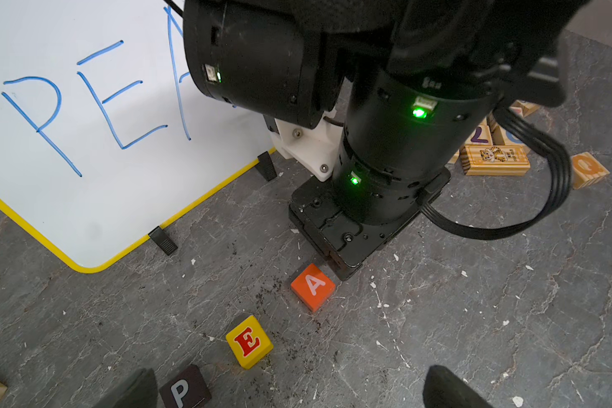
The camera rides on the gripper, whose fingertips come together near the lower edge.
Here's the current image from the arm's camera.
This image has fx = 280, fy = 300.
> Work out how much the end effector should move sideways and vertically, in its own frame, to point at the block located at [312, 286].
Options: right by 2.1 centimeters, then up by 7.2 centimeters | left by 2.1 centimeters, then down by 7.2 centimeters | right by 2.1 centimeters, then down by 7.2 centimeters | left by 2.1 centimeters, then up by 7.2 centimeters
right by 2.1 centimeters, then down by 7.2 centimeters
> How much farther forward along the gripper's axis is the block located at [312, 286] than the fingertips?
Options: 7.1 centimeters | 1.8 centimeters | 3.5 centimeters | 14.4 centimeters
14.4 centimeters
